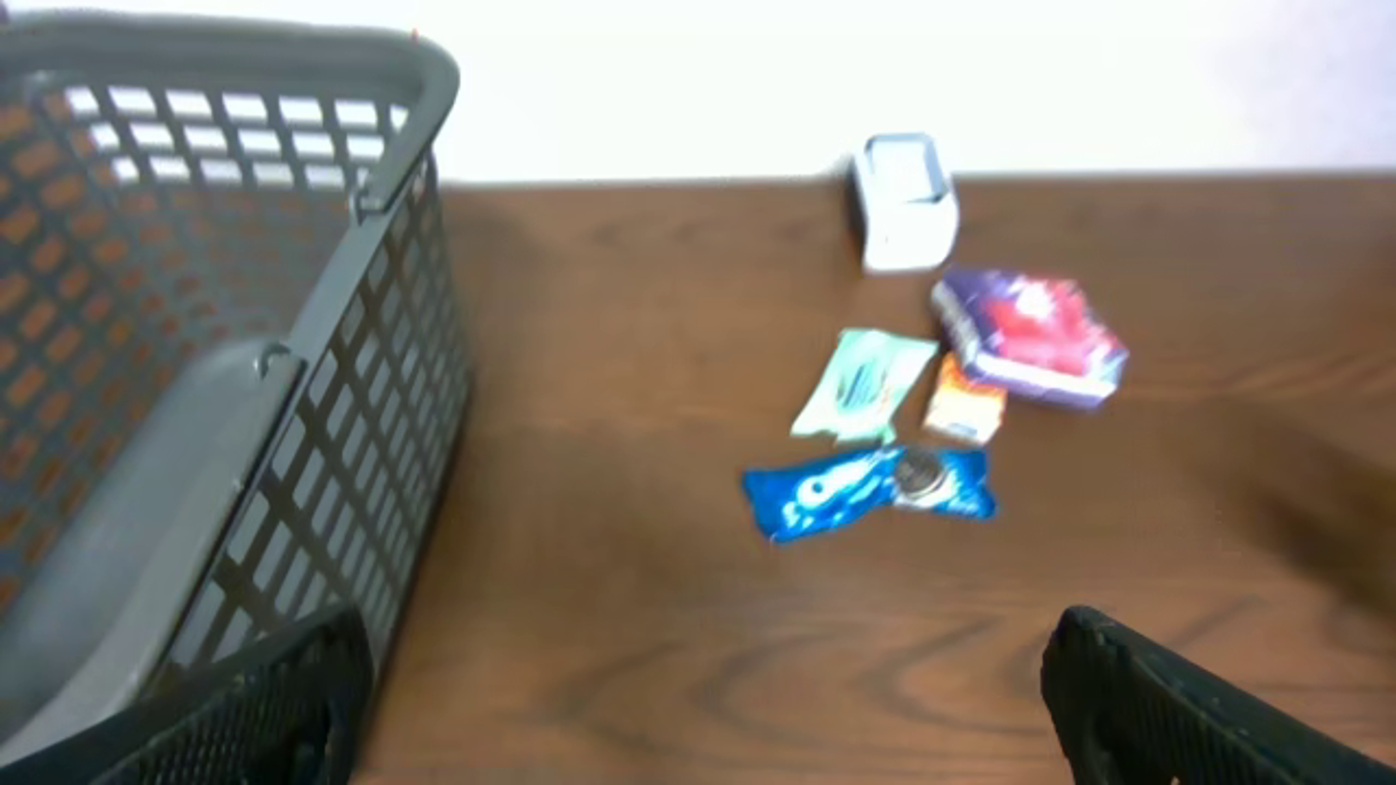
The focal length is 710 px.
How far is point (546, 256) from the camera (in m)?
0.714
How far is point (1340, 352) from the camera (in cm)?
66.9
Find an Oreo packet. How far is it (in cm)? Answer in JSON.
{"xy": [812, 498], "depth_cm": 52.3}
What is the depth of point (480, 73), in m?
0.694
